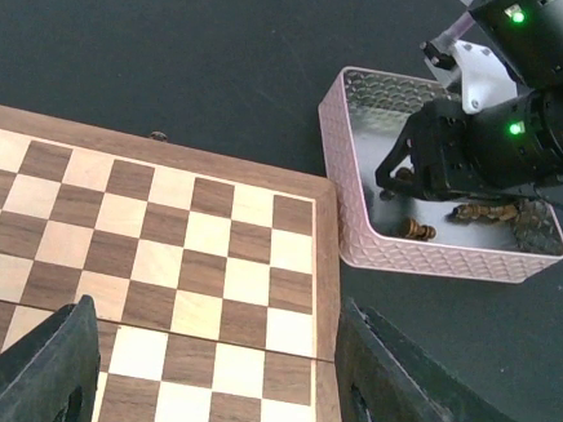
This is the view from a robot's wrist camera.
To be in line with the board located at [181, 399], the fingertips should slide 23 mm left.
Measured along the approach axis, the fingertips are short of the board located at [181, 399] by 129 mm.
